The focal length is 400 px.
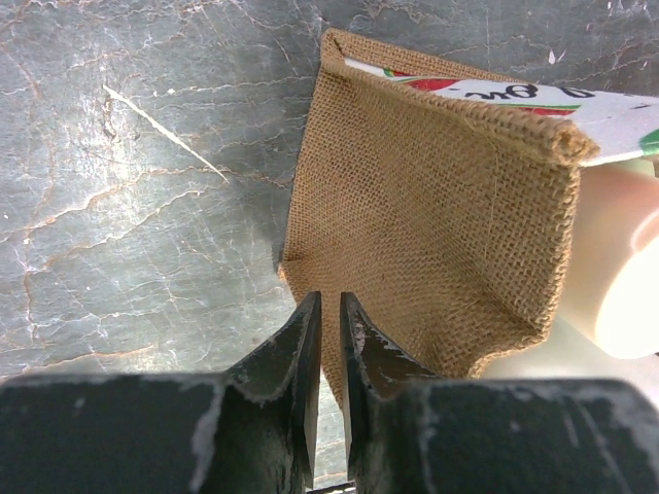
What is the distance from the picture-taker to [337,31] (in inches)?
7.57

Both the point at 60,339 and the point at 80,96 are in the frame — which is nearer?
the point at 80,96

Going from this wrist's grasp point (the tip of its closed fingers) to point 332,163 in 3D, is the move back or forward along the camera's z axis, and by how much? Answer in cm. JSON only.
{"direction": "forward", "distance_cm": 5.6}

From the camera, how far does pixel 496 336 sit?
4.34 inches

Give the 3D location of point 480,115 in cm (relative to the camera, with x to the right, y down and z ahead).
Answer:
(3.6, -3.3, 10.0)

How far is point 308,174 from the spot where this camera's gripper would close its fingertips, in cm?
8.9

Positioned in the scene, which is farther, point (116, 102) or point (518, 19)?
point (518, 19)

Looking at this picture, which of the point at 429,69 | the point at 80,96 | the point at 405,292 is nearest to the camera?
the point at 405,292

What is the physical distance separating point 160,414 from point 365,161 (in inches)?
6.46

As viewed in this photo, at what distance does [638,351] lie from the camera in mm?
108

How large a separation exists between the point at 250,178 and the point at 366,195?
0.219 ft

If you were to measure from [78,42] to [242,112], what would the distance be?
0.072 metres

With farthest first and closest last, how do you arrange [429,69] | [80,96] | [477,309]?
[429,69], [80,96], [477,309]

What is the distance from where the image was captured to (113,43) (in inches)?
6.73

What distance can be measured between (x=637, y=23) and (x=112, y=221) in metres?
0.324

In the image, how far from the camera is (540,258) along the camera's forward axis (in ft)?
0.315

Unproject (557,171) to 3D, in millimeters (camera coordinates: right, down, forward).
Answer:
(47, -16, 84)

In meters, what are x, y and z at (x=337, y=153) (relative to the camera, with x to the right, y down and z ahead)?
(0.001, -0.046, 0.201)

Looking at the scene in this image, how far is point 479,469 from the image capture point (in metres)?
0.030

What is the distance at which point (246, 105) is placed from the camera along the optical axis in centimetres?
19.8

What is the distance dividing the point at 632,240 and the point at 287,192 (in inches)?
6.57

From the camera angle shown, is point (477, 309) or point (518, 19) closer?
point (477, 309)

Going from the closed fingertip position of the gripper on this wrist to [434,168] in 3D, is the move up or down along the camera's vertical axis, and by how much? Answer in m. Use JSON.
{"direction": "up", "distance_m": 0.045}

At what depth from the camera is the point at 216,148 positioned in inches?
8.00

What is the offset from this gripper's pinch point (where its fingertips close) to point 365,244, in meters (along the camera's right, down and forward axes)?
(0.016, -0.020, 0.033)

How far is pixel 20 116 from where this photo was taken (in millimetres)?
173
